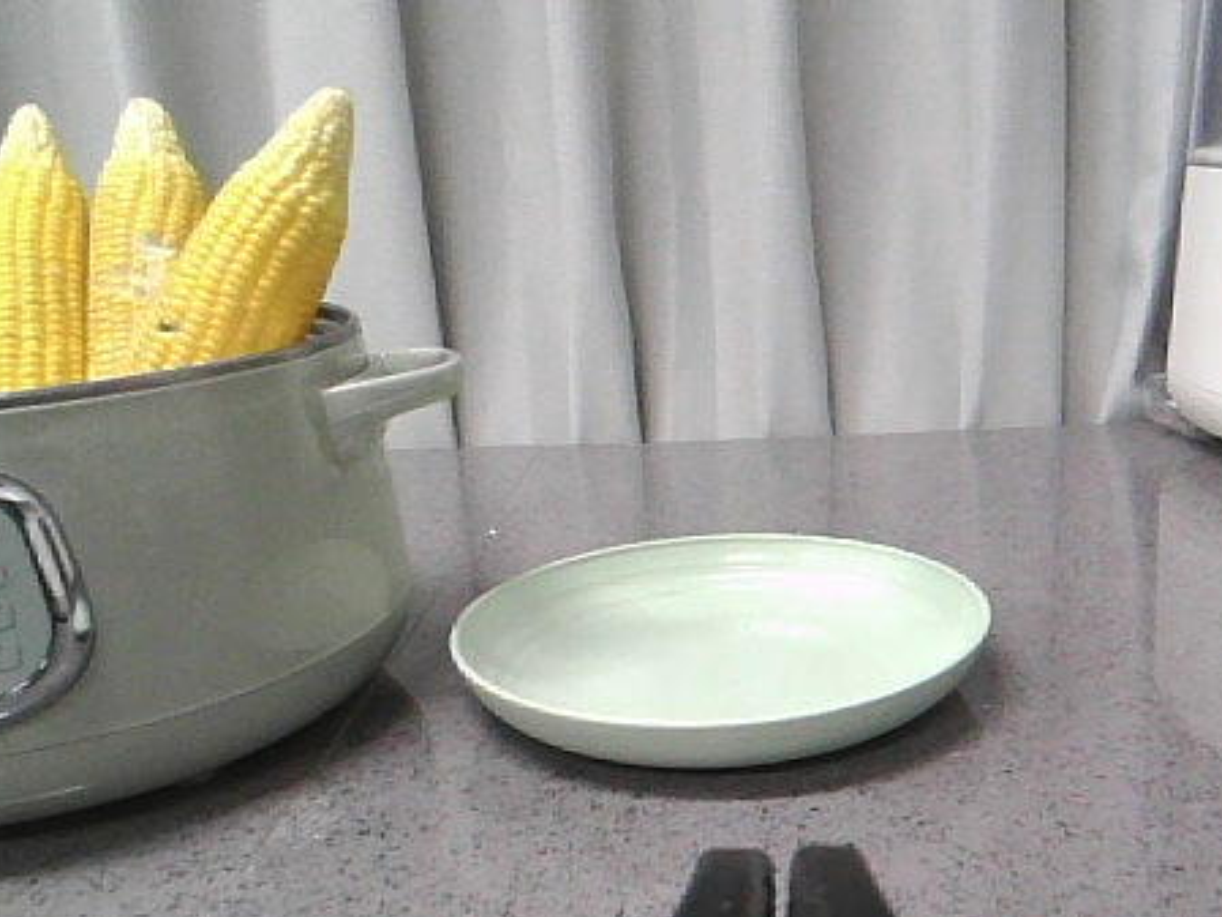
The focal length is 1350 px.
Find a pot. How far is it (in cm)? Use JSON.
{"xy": [164, 564], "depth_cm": 39.1}
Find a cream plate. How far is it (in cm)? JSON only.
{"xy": [695, 651], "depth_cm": 51.7}
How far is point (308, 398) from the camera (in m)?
0.430
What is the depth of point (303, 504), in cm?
43.0
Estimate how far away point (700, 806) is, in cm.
41.7
